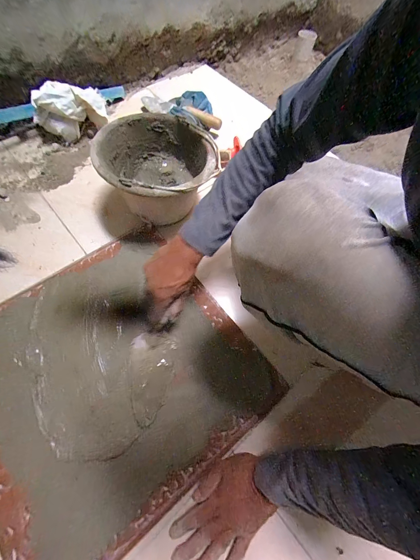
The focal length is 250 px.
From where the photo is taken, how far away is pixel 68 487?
0.392m

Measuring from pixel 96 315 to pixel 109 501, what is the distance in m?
0.311

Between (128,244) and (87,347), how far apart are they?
24.8cm

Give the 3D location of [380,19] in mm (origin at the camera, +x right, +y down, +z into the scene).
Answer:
(143, -218, 206)

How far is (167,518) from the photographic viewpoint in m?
0.388

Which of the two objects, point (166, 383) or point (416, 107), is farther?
point (166, 383)

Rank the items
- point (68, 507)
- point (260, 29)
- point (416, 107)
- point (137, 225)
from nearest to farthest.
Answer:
point (416, 107), point (68, 507), point (137, 225), point (260, 29)

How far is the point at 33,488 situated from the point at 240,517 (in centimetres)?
32.9

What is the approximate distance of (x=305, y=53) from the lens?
1200 mm

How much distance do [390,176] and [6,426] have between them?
84.5 centimetres

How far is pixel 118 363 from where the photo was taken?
1.553 feet

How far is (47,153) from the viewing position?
0.719 metres

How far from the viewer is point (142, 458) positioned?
41.4 centimetres

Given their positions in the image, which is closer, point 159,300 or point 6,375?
point 159,300

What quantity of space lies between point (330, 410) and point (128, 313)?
1.398 ft

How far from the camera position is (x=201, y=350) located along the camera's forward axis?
49.5 cm

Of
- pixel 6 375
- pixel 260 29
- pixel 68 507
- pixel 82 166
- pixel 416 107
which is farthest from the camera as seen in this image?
pixel 260 29

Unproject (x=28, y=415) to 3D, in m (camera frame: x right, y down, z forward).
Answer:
(-0.317, 0.236, 0.431)

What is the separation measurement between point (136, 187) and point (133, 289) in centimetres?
21.0

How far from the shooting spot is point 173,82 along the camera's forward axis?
942 millimetres

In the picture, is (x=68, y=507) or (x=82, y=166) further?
(x=82, y=166)

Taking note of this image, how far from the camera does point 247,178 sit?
37.0 centimetres

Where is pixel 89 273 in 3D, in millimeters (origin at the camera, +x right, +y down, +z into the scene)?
(-265, -14, 544)
